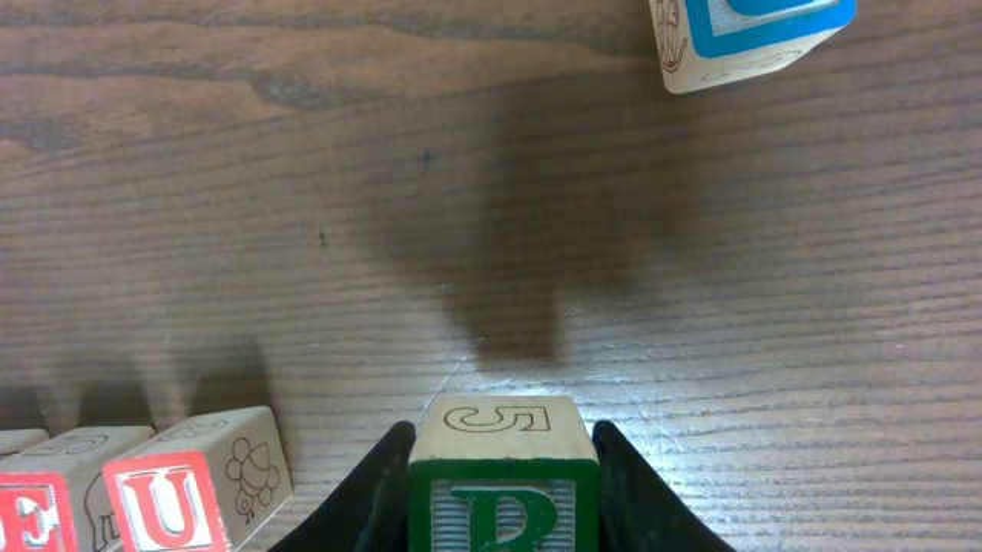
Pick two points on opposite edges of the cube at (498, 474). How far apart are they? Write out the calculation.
Actual span: about 2.8 cm
Opposite edges: (410, 474), (599, 474)
Span in pixels = 599 - 410 = 189 px
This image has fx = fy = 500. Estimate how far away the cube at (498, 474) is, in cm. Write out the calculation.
Distance from the camera = focal length * actual span / span in pixels = 500 * 2.8 / 189 = 7.4 cm
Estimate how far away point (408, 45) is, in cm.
13.3
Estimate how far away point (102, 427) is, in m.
0.16
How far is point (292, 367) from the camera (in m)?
0.15
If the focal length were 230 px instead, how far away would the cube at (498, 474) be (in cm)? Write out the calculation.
Distance from the camera = focal length * actual span / span in pixels = 230 * 2.8 / 189 = 3.4 cm
